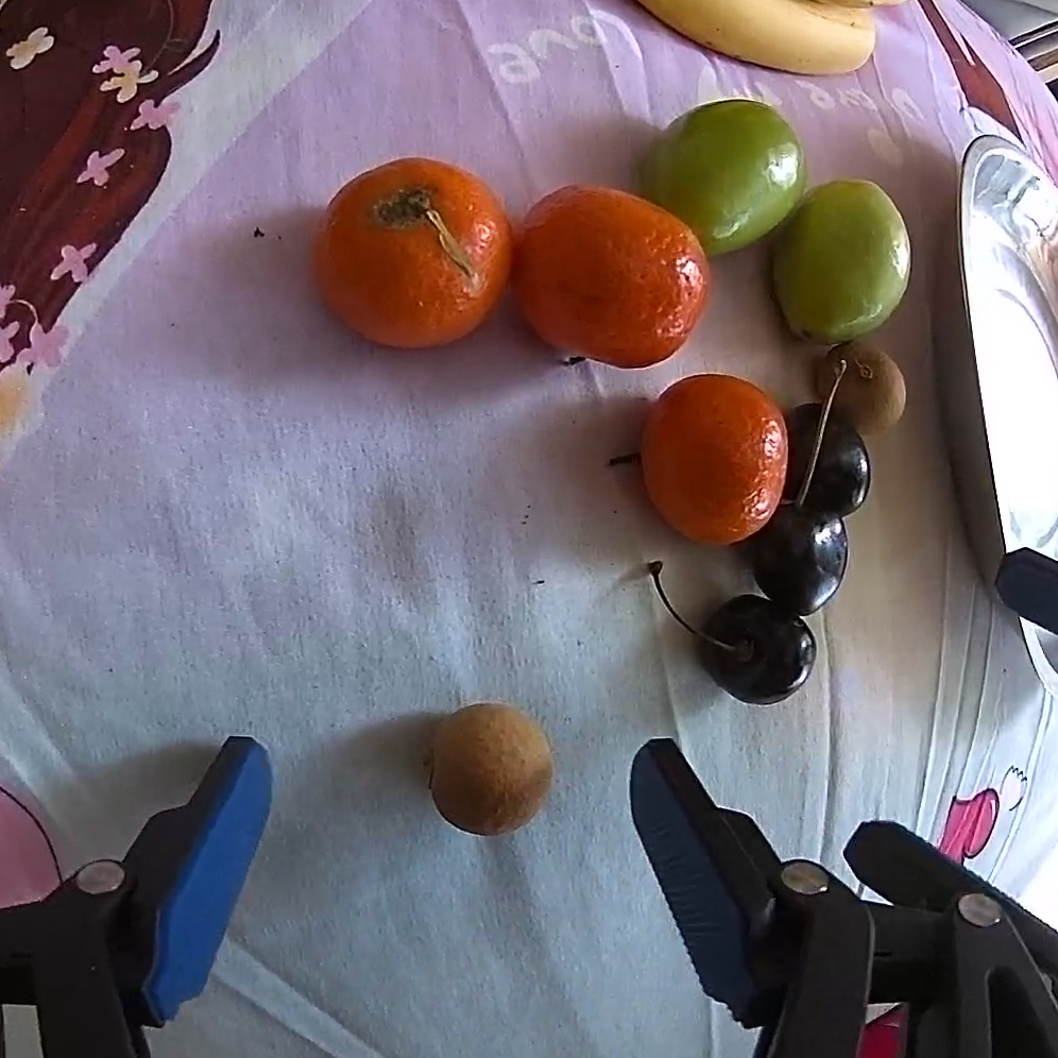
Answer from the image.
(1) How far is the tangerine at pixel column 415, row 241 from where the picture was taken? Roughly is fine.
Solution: About 0.10 m.
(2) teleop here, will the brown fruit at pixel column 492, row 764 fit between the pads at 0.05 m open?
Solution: Yes.
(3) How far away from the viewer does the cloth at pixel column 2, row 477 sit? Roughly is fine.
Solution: About 0.10 m.
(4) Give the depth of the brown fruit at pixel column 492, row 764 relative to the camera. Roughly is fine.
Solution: About 0.12 m.
